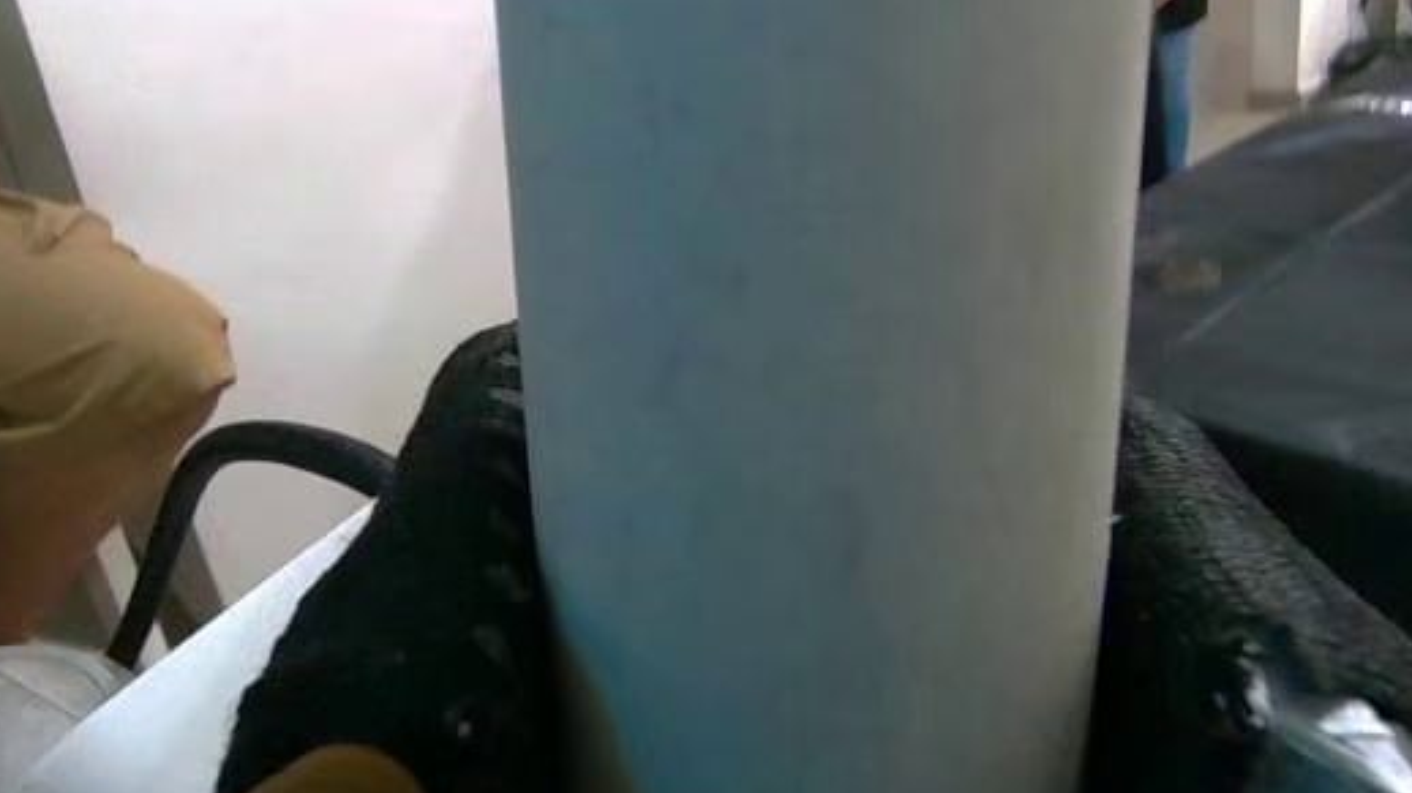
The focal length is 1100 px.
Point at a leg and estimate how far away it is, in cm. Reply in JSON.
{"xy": [827, 271], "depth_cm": 5.3}
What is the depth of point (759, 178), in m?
0.053
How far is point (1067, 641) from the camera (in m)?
0.061
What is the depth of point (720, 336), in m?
0.054
